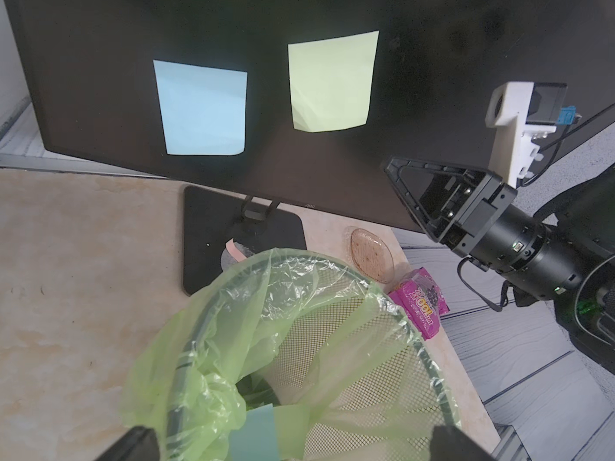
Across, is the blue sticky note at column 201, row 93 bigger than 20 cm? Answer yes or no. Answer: No.
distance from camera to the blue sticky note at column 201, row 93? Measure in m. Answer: 0.256 m.
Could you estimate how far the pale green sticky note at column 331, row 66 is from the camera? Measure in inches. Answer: 9.8 in.
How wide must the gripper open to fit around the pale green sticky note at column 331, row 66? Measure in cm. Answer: 7.4 cm.
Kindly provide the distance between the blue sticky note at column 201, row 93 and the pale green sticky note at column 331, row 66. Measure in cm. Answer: 11.5 cm.
